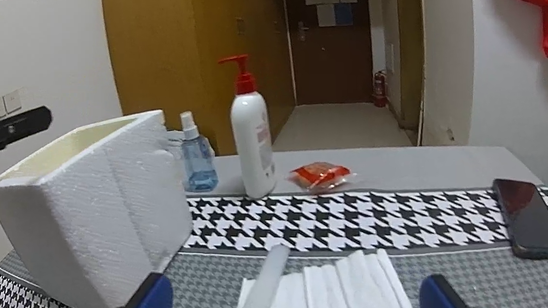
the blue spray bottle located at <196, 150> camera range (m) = 0.437
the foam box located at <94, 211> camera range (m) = 0.205
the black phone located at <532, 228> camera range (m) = 0.270
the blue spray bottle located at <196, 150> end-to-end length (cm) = 10.7
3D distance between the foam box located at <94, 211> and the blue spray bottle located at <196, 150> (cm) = 24.6
